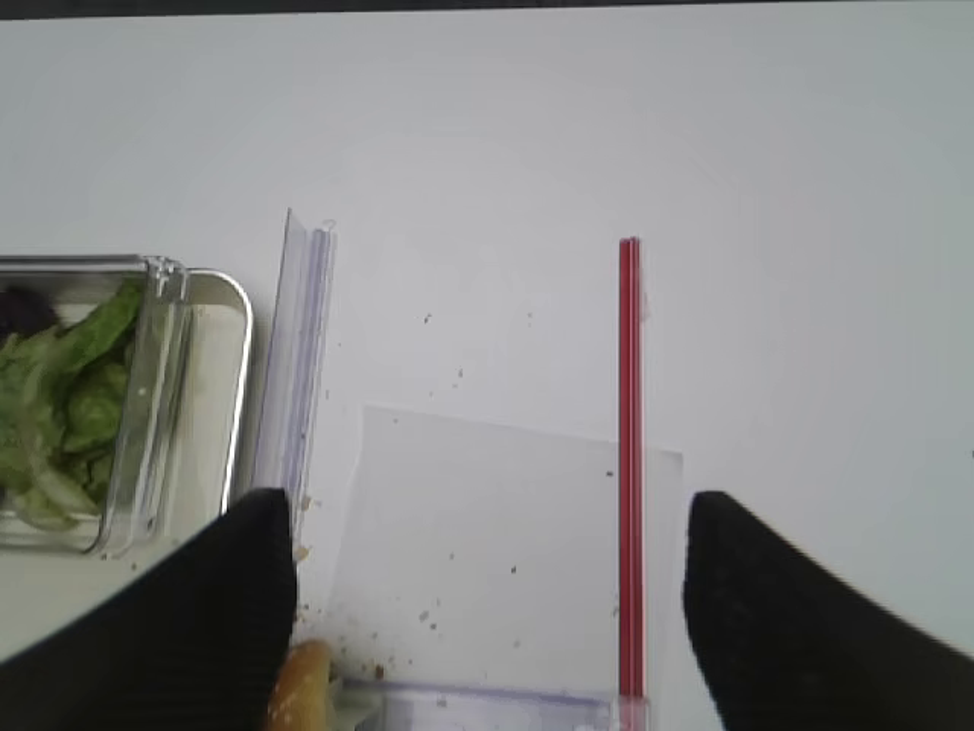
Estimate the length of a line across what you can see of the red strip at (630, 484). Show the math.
True size ≈ 21.3 cm
Edges: (629, 239), (632, 695)
Size in pixels = √((632 − 629)² + (695 − 239)²) = 456 px
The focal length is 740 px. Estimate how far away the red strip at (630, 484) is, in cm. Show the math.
Depth = focal length × true size / size in pixels = 740 × 21.3 / 456 = 34.6 cm
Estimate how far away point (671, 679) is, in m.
0.325
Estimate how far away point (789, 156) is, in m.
0.385
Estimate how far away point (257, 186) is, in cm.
41.2
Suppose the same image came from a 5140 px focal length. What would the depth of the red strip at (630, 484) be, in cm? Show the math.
Depth = focal length × true size / size in pixels = 5140 × 21.3 / 456 = 240.1 cm
